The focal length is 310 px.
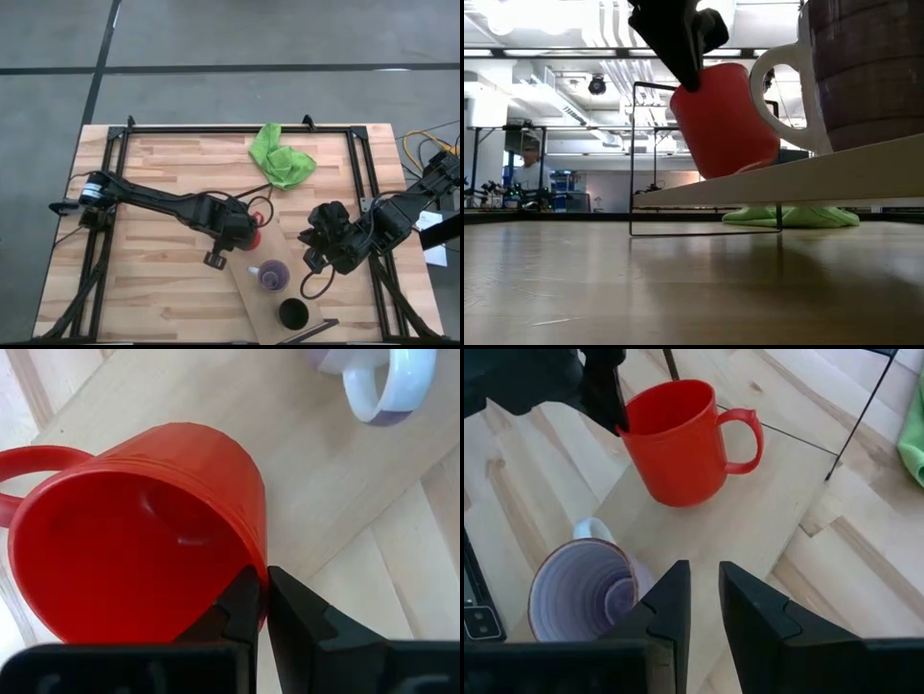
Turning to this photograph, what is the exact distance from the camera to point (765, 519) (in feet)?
1.040

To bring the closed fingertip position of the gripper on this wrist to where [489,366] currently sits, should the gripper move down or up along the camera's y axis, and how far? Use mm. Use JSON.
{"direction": "up", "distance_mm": 114}

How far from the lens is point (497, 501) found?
0.445m

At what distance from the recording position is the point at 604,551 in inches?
9.54

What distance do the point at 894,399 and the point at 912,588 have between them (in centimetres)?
22.4

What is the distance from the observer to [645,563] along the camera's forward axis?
12.83 inches

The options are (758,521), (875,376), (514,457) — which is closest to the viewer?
(758,521)

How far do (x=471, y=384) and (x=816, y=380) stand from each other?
15.03 inches

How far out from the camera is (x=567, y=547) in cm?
23.1

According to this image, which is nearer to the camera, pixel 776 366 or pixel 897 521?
pixel 897 521

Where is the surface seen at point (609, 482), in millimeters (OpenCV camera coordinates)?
(-115, -52, 418)

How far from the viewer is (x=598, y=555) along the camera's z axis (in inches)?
9.95

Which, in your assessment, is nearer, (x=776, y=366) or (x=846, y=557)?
(x=846, y=557)

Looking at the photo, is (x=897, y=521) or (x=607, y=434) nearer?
(x=897, y=521)

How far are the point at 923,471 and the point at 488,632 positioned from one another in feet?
1.650

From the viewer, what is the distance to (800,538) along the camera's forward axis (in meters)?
0.349

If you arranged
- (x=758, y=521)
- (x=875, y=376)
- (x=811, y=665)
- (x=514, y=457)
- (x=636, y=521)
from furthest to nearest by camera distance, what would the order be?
(x=514, y=457)
(x=875, y=376)
(x=636, y=521)
(x=758, y=521)
(x=811, y=665)

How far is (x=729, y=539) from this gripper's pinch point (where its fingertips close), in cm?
20.9

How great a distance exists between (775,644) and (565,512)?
1.320 feet

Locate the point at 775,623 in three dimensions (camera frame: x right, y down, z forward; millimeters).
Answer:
(17, 22, 66)

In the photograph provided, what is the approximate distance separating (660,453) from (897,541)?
0.866 ft

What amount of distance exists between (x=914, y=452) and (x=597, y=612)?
0.358 m

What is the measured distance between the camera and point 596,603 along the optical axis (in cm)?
29.4

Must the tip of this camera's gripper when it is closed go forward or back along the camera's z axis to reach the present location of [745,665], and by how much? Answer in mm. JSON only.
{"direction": "back", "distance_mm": 27}

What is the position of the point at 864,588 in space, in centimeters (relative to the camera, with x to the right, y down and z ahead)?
(17.4, 6.8, 32.2)

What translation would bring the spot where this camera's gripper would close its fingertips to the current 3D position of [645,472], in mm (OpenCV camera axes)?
(-49, -62, 163)

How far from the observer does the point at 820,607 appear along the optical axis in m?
0.324
